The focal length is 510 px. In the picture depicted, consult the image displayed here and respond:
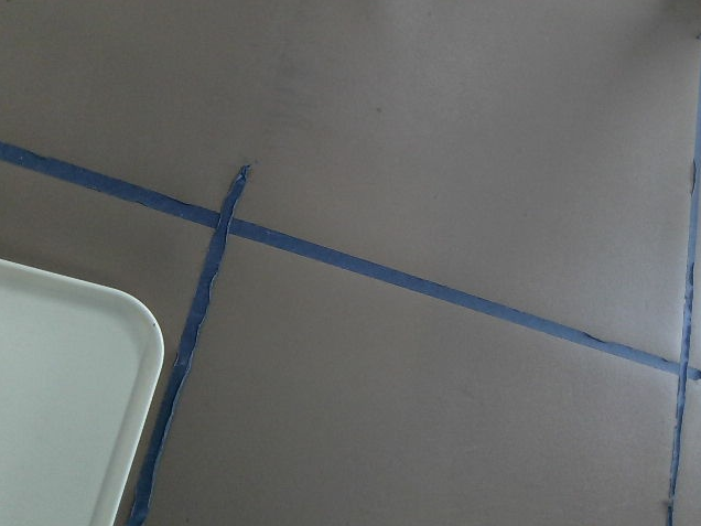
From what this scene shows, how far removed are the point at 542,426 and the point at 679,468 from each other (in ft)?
0.490

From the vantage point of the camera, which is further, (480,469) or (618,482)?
(618,482)

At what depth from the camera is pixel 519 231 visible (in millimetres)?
391

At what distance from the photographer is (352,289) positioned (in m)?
0.332

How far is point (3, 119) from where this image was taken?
27.0cm

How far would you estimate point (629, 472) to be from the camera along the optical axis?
1.317 ft

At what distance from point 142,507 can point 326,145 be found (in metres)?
0.238

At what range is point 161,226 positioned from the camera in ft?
0.962

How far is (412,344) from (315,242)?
0.095 m

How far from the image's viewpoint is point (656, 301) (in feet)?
1.433

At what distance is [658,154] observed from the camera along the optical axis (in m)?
0.461

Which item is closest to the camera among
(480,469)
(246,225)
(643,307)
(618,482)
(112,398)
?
(112,398)

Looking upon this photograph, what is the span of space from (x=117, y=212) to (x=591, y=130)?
0.374m

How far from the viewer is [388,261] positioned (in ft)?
1.132

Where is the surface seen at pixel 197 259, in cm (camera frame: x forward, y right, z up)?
(29.8, -8.9, 0.2)

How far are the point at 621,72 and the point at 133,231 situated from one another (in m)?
0.428

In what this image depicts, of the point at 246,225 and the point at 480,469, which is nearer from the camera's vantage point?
the point at 246,225

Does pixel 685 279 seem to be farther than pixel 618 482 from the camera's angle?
Yes

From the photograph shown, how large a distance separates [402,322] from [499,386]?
0.089 m

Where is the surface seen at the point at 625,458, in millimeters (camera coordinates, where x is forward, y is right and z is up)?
(401, 217, -154)

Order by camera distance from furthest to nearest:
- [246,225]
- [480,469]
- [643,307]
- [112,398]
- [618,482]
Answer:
[643,307]
[618,482]
[480,469]
[246,225]
[112,398]

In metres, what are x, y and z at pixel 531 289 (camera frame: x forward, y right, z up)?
(0.388, 0.137, -0.020)

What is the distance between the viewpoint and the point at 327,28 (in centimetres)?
35.0
